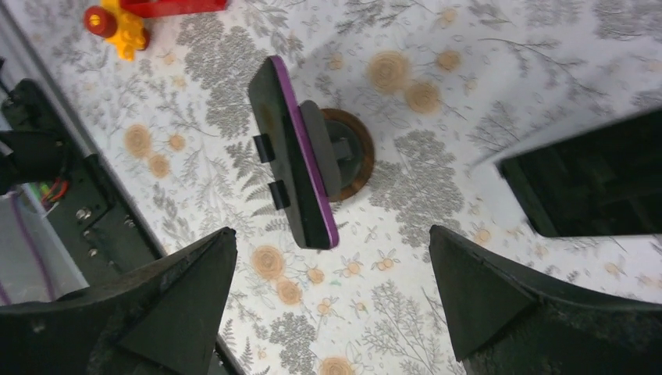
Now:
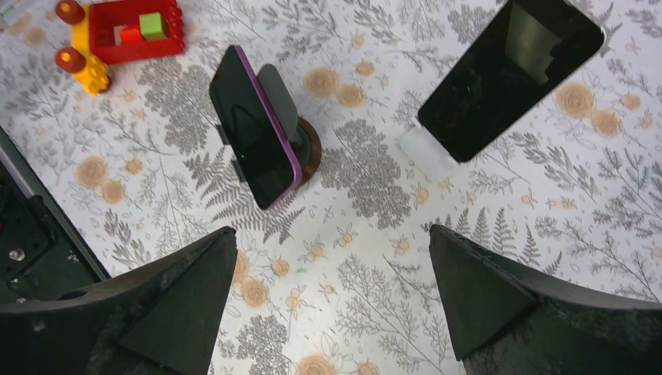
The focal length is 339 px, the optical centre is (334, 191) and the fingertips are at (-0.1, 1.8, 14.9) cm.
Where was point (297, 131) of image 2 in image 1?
[348, 141]
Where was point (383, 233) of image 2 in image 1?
[427, 267]
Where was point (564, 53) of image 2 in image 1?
out of view
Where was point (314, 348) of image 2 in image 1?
[339, 352]
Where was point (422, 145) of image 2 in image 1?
[499, 181]
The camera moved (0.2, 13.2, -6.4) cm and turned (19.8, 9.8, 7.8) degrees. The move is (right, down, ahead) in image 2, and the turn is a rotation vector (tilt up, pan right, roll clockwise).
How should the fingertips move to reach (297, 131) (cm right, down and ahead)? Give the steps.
Same point in image 1: (348, 141)
Lens distortion: small
With the camera's turn undone = (348, 141) rotated by (-19.8, -9.8, -7.8) degrees = (290, 262)
Shift in y = 262 - 131 = 131 px
Pixels from centre = 262 - 191 = 71 px
Depth = (focal length * move down - pixels from centre * move ahead) / shift = (339 * 13.2 - 71 * (-6.4)) / 131 = (4474.8 - (-454.4)) / 131 = 4929.2 / 131 = 37.6 cm
Right of the camera = (x - centre x) * depth / focal length = (297 - 334) * 37.6 / 339 = -4.1 cm
Down from the camera = (y - centre y) * depth / focal length = (131 - 191) * 37.6 / 339 = -6.7 cm
From the fingertips = (right, down, depth) - fingertips = (-4.1, -6.7, 37.6) - (-0.1, 1.8, 14.9) = (-4.0, -8.5, 22.7) cm
Between the fingers? no
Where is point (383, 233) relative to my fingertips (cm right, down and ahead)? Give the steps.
Same point in image 1: (427, 267)
Lens distortion: small
With the camera's turn undone = (427, 267) rotated by (-19.8, -9.8, -7.8) degrees = (394, 389)
Shift in y = 389 - 233 = 156 px
Pixels from centre = 389 - 191 = 198 px
Depth = (focal length * move down - pixels from centre * move ahead) / shift = (339 * 13.2 - 198 * (-6.4)) / 156 = (4474.8 - (-1267.2)) / 156 = 5742 / 156 = 36.8 cm
Right of the camera = (x - centre x) * depth / focal length = (383 - 334) * 36.8 / 339 = 5.3 cm
Down from the camera = (y - centre y) * depth / focal length = (233 - 191) * 36.8 / 339 = 4.6 cm
From the fingertips = (right, down, depth) - fingertips = (5.3, 4.6, 36.8) - (-0.1, 1.8, 14.9) = (5.4, 2.8, 21.9) cm
Between the fingers? no
